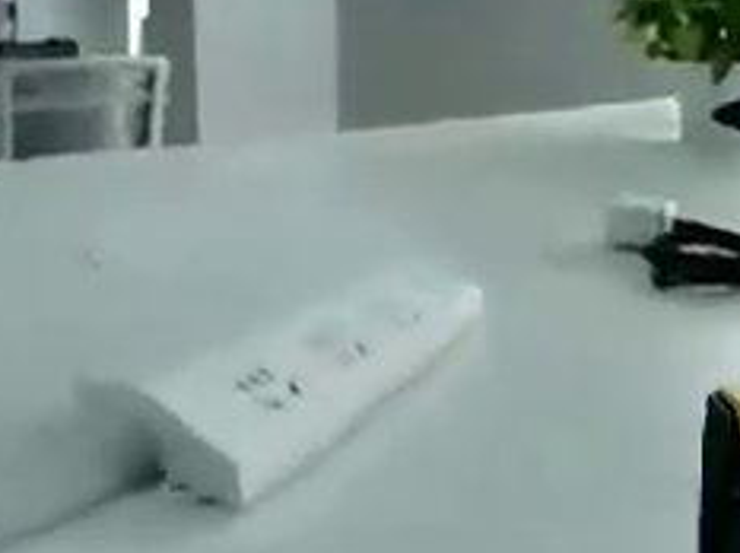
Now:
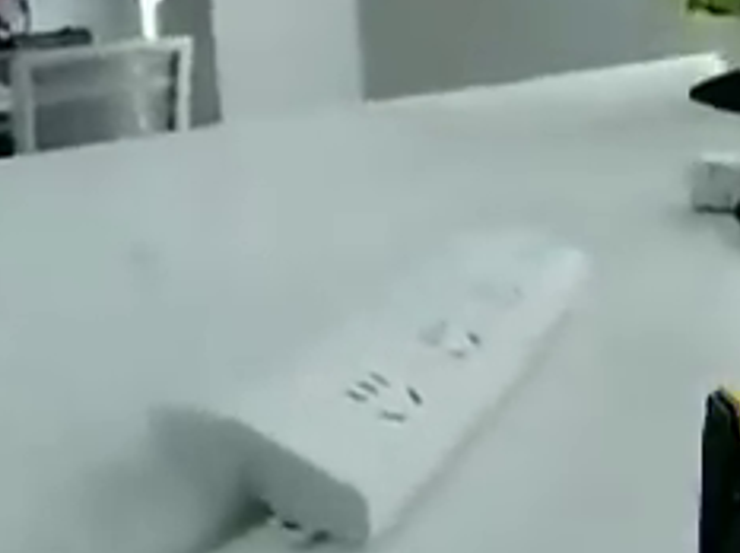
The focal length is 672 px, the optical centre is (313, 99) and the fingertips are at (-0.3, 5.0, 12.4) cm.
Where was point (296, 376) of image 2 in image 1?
[207, 367]
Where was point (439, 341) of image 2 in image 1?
[331, 348]
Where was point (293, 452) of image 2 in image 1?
[187, 424]
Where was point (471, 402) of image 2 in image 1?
[352, 400]
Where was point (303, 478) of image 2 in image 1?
[194, 447]
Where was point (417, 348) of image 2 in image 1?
[311, 352]
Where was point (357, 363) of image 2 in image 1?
[256, 360]
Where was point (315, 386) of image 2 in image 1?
[217, 374]
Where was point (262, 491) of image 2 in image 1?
[162, 458]
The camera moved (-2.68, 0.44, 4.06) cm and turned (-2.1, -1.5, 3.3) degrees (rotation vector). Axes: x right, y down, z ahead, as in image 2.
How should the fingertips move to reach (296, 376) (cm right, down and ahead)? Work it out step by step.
Match in image 1: (207, 367)
Lens distortion: too large to triangulate
Depth by eye ≈ 21.9 cm
Right of the camera ≈ -0.6 cm
Down from the camera ≈ 9.6 cm
From the fingertips = (right, down, depth) - fingertips = (-0.6, 9.6, 21.9) - (-0.3, 5.0, 12.4) = (-0.3, 4.6, 9.5) cm
Between the fingers? no
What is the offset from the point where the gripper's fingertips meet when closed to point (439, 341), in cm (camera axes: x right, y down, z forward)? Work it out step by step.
Match in image 1: (331, 348)
Lens distortion: too large to triangulate
Depth by eye ≈ 23.9 cm
Right of the camera ≈ 4.8 cm
Down from the camera ≈ 9.1 cm
From the fingertips = (right, down, depth) - fingertips = (4.8, 9.1, 23.9) - (-0.3, 5.0, 12.4) = (5.1, 4.1, 11.5) cm
Between the fingers? no
